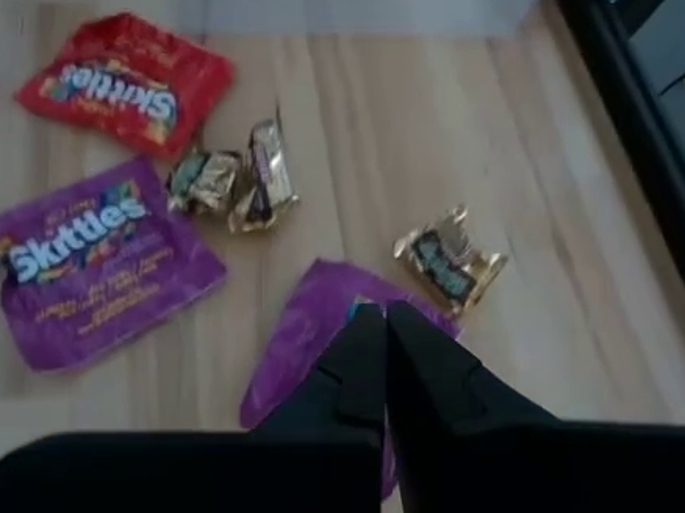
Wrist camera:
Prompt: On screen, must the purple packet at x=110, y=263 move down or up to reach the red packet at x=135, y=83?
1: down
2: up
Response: 2: up

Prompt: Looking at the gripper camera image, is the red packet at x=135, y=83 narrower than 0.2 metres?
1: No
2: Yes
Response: 2: Yes

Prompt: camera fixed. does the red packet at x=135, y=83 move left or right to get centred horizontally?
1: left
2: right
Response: 2: right

